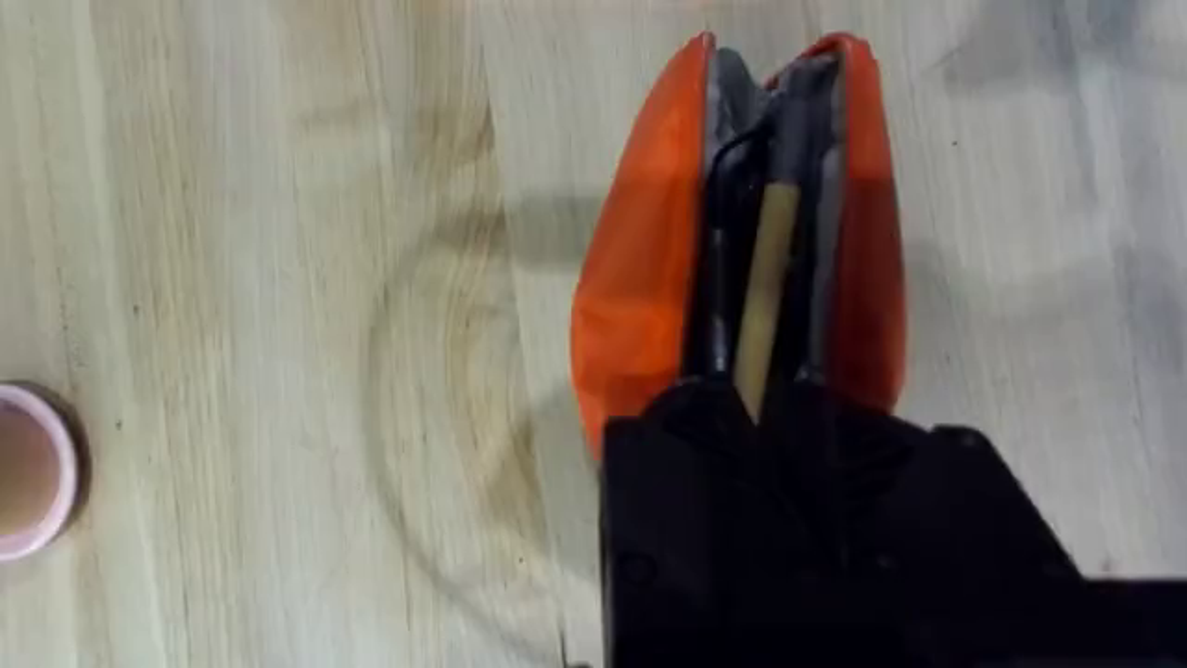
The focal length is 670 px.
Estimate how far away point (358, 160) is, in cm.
29.3
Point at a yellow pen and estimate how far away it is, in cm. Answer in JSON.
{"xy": [768, 279], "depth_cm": 19.4}
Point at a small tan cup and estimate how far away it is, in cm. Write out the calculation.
Location: (28, 472)
Edges: (39, 396), (39, 548)
Span in pixels = 548 − 396 = 152 px
Real span ≈ 6.8 cm
Depth = focal length × real span ÷ span in pixels = 670 × 6.8 ÷ 152 = 30.0 cm
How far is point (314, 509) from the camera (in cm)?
29.6
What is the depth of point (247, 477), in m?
0.300
